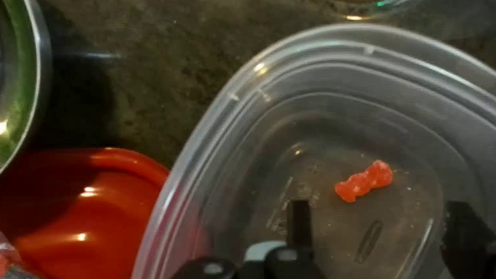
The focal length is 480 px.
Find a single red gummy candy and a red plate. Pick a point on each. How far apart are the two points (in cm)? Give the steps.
Single red gummy candy: pixel (364, 181), depth ≈ 24.4 cm
Red plate: pixel (108, 200), depth ≈ 23.3 cm
Difference across the image ≈ 12.7 cm
Depth difference = 24.4 − 23.3 = 1.1 cm
Total distance = √(difference across the image² + depth difference²) = √(12.7² + 1.1²) = 12.7 cm
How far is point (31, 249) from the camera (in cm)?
22.9
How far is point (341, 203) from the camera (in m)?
0.252
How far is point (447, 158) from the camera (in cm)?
22.5
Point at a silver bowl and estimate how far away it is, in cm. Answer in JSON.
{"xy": [29, 76], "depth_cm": 17.7}
